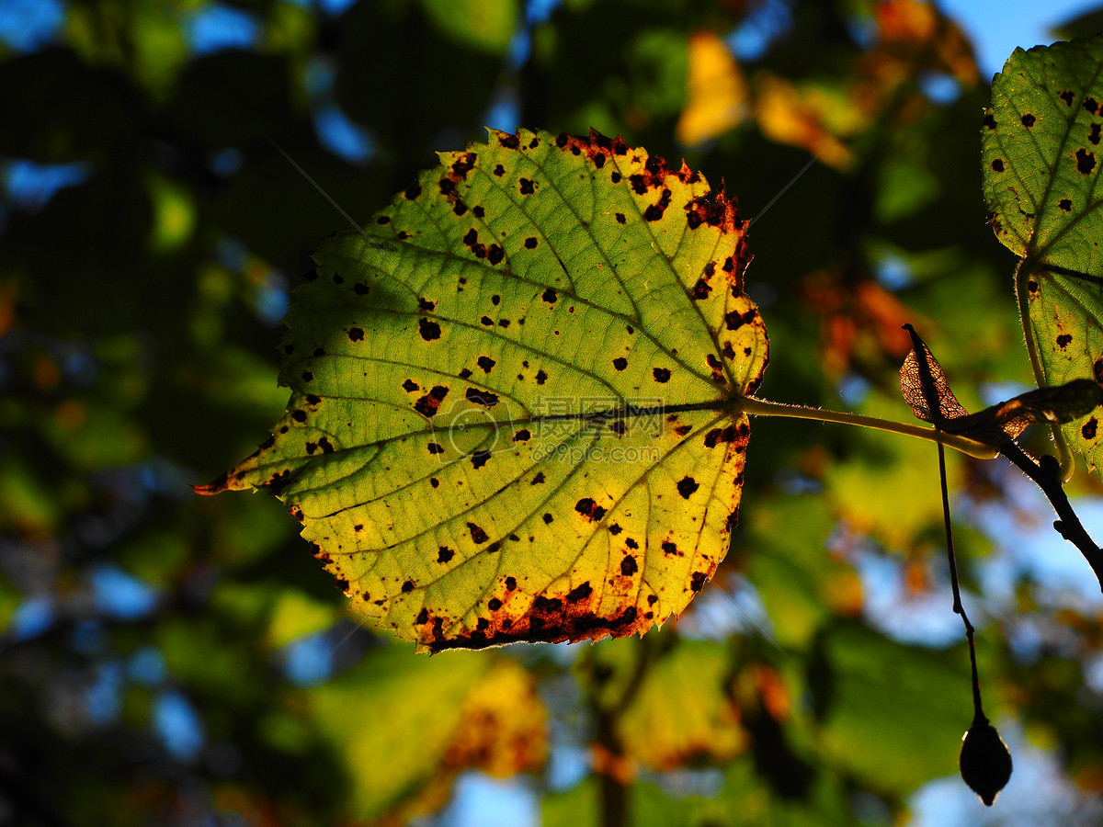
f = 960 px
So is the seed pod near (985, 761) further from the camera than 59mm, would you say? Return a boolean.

true

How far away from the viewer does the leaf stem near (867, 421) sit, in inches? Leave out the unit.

4.3

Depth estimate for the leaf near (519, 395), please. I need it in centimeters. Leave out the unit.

12.1

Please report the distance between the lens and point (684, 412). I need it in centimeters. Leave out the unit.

12.3

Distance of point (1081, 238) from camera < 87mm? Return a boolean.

false

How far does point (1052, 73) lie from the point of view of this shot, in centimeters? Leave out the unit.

12.0

